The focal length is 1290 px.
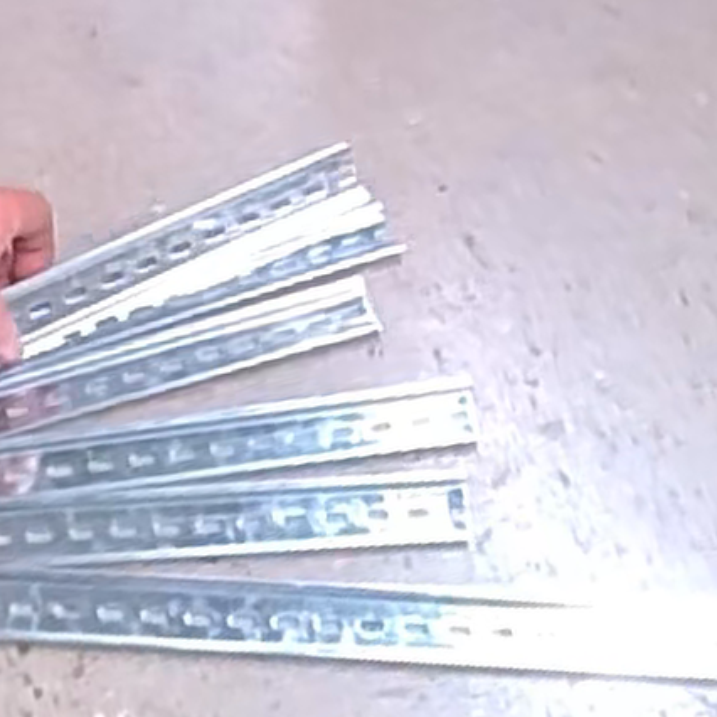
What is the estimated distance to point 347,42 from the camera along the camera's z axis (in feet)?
2.570

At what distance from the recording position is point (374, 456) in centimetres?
64.2

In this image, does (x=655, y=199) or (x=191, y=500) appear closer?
(x=191, y=500)

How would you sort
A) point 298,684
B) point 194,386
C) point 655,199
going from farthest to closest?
1. point 655,199
2. point 194,386
3. point 298,684

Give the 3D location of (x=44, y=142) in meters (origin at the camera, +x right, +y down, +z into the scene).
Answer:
(-0.180, -0.124, 0.729)

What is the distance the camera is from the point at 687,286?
2.308 ft

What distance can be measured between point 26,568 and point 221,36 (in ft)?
1.136

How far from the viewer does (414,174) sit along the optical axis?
0.726m

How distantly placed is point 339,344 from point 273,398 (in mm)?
46

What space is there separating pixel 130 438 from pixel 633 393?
25.8cm

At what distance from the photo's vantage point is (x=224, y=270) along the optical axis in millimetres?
685

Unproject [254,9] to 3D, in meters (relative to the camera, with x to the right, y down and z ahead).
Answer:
(-0.064, -0.217, 0.790)

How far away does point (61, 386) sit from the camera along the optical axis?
0.651 metres

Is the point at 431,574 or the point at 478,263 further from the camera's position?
the point at 478,263

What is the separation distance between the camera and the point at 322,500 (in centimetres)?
62.8

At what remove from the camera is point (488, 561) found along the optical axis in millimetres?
621

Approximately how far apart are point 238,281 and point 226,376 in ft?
0.185

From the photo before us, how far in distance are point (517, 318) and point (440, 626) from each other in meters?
0.175

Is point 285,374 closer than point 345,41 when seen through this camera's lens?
Yes

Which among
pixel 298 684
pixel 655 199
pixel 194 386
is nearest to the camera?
pixel 298 684

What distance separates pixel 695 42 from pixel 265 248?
0.300 meters

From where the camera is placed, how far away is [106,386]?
65.2 cm

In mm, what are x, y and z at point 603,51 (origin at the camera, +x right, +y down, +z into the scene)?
(148, -185, 771)
